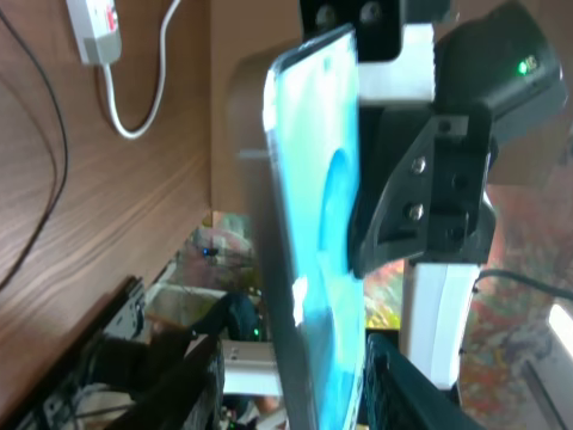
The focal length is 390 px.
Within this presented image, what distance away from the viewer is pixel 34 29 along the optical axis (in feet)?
1.268

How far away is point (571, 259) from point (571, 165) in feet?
1.996

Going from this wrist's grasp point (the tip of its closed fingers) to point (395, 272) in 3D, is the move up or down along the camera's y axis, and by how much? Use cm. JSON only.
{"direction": "down", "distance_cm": 36.0}

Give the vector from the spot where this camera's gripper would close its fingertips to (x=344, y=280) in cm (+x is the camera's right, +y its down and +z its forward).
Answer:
(1.6, -1.3, 2.6)

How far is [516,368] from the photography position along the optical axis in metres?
2.720

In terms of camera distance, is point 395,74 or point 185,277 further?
point 185,277

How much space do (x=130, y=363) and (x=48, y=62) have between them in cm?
37.4

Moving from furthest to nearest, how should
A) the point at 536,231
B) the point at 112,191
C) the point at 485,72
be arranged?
the point at 536,231, the point at 112,191, the point at 485,72

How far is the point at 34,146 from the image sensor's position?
1.335 ft

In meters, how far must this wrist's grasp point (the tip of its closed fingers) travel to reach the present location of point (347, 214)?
0.047

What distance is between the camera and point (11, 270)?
1.316 feet

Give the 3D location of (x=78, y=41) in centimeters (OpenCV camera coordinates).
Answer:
(-23.7, -19.8, 44.5)

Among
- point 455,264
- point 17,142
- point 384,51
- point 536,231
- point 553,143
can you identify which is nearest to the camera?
point 384,51

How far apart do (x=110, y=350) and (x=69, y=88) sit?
33.7cm

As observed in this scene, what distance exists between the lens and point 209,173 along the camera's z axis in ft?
3.114

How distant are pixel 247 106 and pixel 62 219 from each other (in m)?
0.483

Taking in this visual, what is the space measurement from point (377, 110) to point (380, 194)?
5.4 cm

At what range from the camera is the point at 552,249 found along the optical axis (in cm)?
234.7

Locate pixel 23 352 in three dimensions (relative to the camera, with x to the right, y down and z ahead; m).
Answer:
(-0.293, 0.154, 0.435)

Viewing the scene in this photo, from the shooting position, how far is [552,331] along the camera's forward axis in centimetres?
257.4

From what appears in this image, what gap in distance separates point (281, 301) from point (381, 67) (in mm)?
126

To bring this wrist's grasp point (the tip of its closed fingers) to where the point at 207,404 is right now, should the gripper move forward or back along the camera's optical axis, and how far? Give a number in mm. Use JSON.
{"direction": "back", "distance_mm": 18}

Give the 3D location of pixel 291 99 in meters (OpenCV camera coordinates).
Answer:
(0.001, -0.021, 0.071)

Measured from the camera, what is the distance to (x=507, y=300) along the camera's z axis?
255.0 cm

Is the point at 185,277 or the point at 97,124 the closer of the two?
the point at 97,124

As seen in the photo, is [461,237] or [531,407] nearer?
[461,237]

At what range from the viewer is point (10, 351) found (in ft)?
1.364
